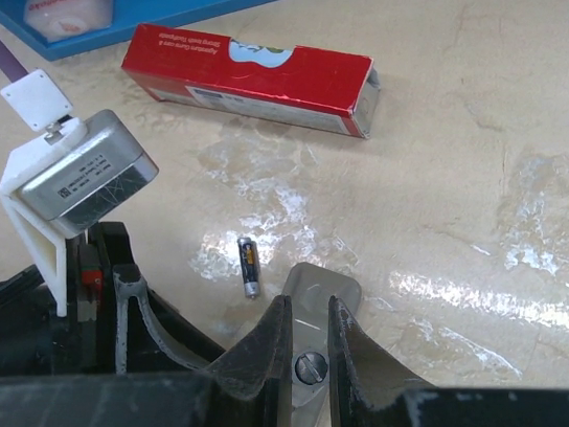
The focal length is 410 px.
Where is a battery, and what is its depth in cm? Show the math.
Position in the image: (246, 245)
Opposite edges: (245, 236), (253, 297)
Size in the image = sqrt((253 - 245)^2 + (297 - 236)^2) = 62 px
True size ≈ 4.4 cm
Depth = focal length * true size / size in the image = 410 * 4.4 / 62 = 29.1 cm
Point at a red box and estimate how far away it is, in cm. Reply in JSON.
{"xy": [301, 86], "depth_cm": 26.2}
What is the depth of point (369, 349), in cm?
9.6
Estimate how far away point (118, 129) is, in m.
0.14
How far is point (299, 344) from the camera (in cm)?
25.1
